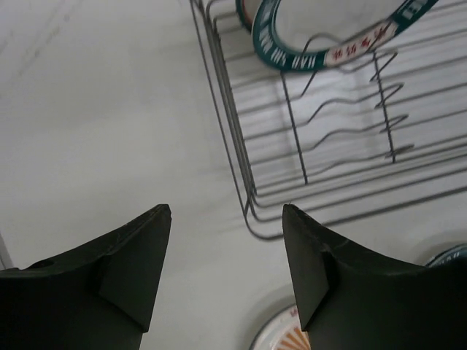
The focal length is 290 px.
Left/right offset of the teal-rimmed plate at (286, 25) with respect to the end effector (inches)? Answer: 2.1in to the right
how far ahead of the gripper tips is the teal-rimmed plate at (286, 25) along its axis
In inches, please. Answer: 7.7in
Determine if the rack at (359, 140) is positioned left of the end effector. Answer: Nope
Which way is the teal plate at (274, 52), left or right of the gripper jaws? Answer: Right
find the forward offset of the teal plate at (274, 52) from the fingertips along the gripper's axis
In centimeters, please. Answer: 19.8cm
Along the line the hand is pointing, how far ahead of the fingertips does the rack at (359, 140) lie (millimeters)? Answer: 180mm
